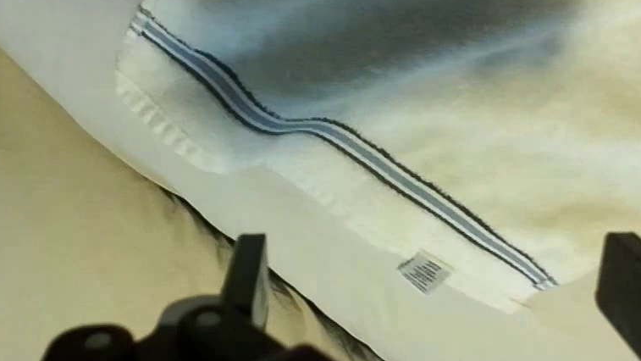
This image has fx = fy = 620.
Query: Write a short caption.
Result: A striped cloth lies on cream fabric below a black gripper.
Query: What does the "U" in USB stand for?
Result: Universal
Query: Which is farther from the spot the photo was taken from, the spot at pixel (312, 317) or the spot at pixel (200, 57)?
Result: The spot at pixel (312, 317)
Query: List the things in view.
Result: A pale cloth with a striped band and a small tag, cream-colored fabric beneath it, and black gripper parts.
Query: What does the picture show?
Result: A pale cloth with a blue, white and dark striped band lies on cream-colored fabric, with parts of a black gripper visible at the edges.
